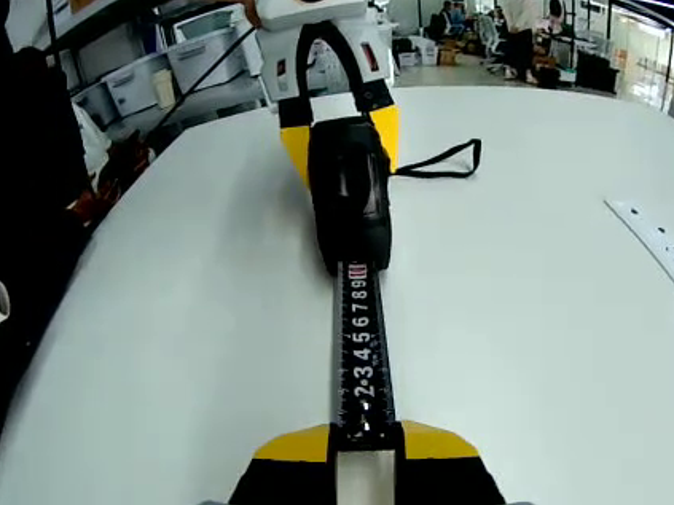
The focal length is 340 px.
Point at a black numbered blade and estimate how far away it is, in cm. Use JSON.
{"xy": [365, 402], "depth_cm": 13.0}
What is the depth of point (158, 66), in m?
1.025
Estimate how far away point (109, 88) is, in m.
1.057
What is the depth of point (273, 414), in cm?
15.0
